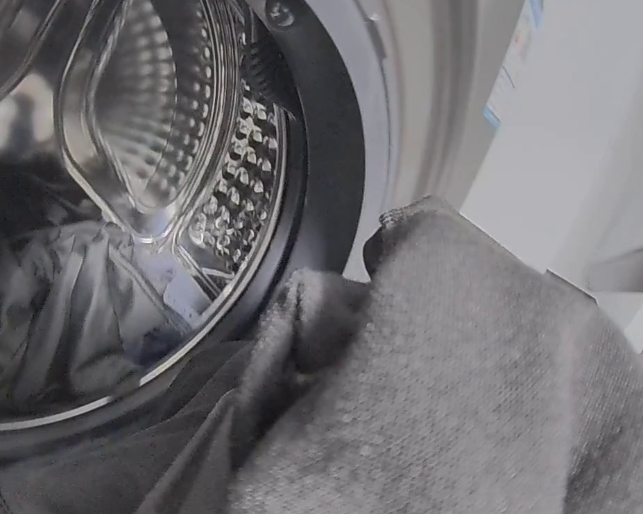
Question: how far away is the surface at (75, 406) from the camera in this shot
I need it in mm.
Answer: ~219 mm.

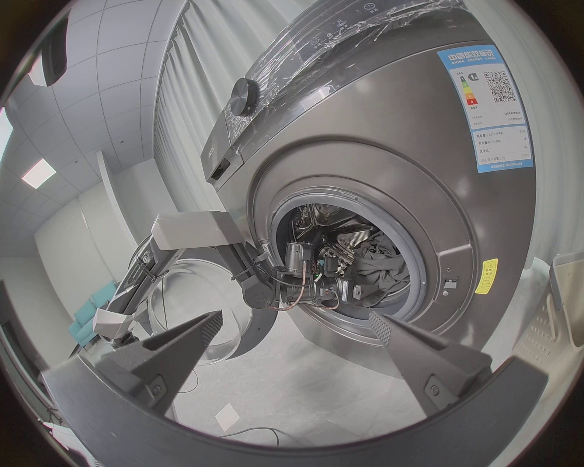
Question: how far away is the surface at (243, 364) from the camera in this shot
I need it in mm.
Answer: ~619 mm.

